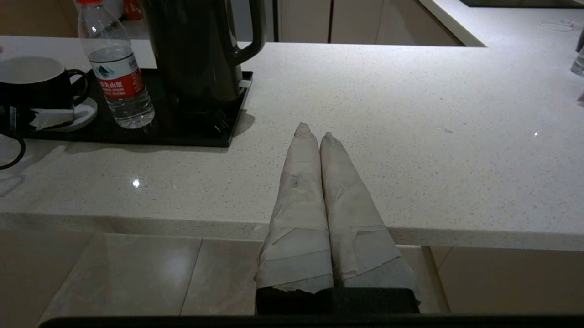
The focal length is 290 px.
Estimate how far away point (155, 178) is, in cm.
38.7
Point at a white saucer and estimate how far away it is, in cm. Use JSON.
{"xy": [86, 110], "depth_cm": 47.3}
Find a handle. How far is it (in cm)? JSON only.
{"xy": [244, 53], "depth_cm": 47.7}
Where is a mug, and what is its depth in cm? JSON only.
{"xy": [35, 82], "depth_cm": 40.0}
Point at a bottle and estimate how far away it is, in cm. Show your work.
Position in the image: (104, 38)
Endpoints: (93, 69), (133, 53)
Apparent size = √((133 − 93)² + (69 − 53)²) = 43 px
True size ≈ 5.9 cm
Depth = focal length × true size ÷ apparent size = 290 × 5.9 ÷ 43 = 39.8 cm
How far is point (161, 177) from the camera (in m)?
0.389
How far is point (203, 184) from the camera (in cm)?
38.5
